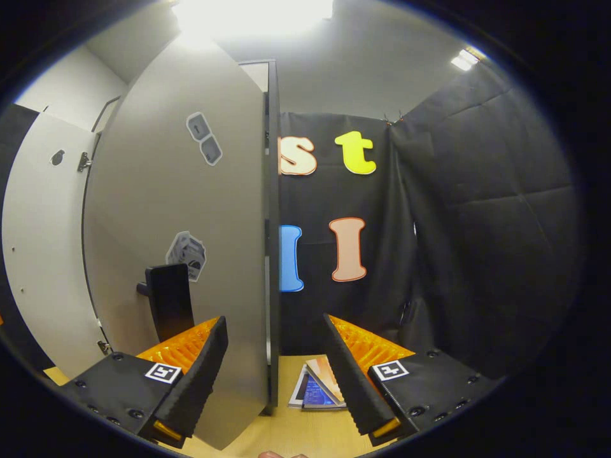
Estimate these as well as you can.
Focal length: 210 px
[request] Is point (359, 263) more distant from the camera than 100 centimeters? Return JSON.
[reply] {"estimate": false}
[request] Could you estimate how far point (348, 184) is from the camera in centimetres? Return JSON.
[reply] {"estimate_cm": 90.9}
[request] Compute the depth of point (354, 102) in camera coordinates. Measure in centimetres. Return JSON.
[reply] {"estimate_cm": 100.2}
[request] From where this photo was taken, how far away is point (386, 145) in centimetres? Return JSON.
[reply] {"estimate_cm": 97.6}
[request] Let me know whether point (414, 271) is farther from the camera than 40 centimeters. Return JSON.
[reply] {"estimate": true}
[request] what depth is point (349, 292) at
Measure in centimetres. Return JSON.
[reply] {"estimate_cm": 85.2}
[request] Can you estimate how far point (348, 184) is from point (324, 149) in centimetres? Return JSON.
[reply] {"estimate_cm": 22.8}
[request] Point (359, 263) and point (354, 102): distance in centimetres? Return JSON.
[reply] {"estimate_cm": 106.8}
